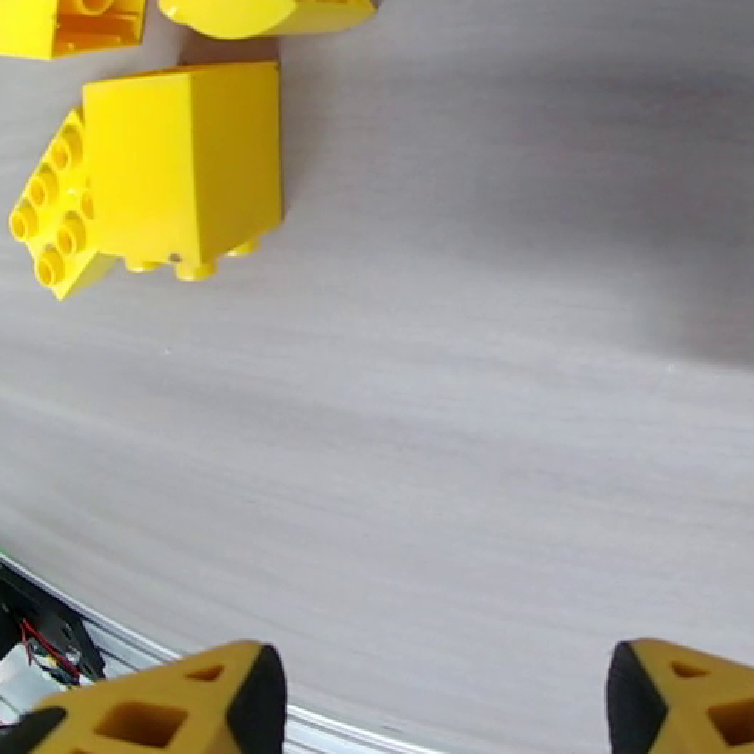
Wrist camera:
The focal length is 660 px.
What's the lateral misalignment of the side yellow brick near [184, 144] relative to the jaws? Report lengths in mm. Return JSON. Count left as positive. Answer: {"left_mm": 52}
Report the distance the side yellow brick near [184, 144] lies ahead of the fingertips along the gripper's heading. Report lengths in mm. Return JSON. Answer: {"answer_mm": 56}
